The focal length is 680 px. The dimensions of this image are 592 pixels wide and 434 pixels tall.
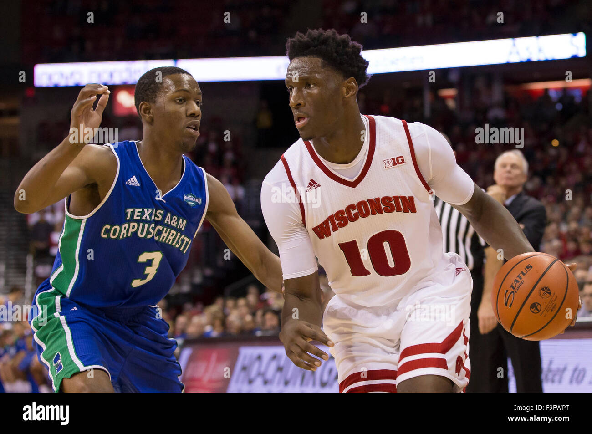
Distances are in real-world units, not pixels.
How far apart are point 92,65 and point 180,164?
43.4 ft

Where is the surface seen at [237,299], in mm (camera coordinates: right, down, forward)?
(-937, 1319, 10875)

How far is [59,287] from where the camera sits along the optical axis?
341cm

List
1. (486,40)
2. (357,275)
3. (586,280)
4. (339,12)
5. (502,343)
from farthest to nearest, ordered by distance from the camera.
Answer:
(339,12) > (486,40) > (586,280) > (502,343) > (357,275)

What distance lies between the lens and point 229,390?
296 inches

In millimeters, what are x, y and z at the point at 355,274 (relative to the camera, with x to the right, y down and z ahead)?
(289, 279, 3277)

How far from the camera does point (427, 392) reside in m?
2.84

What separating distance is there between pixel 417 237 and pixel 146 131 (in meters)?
1.58

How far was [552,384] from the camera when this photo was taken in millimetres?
5969

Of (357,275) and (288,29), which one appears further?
(288,29)

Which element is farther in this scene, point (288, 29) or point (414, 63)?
point (288, 29)

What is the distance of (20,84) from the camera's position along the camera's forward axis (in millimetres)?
17375

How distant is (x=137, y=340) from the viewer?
3492mm

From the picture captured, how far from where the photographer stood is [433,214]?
3395mm

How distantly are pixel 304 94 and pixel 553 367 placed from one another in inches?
162

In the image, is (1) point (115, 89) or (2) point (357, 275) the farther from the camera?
(1) point (115, 89)

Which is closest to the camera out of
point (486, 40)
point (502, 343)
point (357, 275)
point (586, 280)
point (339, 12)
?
point (357, 275)

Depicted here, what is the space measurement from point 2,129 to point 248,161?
8.50 m

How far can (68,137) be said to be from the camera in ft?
9.62

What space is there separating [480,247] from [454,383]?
100 inches

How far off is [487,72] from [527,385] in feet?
37.2

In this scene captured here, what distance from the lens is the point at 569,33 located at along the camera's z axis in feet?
42.7

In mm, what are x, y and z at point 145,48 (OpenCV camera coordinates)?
(-3814, -4282, 17219)
